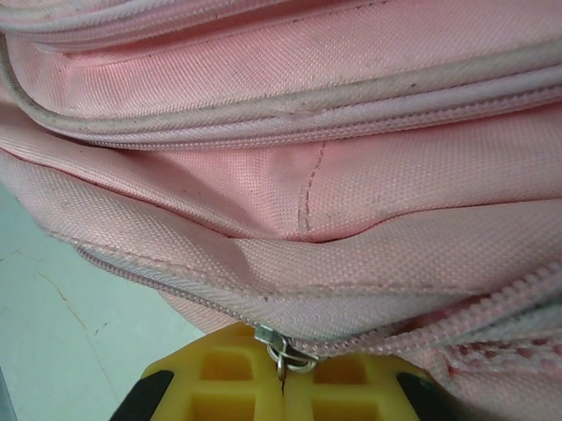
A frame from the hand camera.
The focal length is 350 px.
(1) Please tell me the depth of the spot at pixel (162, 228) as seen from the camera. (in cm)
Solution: ~7 centimeters
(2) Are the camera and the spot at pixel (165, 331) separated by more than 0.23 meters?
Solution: no
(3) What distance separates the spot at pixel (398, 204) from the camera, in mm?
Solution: ~62 millimeters
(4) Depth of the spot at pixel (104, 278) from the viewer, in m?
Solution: ~0.18 meters
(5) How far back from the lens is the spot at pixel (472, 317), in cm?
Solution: ~5 centimeters
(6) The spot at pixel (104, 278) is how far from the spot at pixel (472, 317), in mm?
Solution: ~173 millimeters
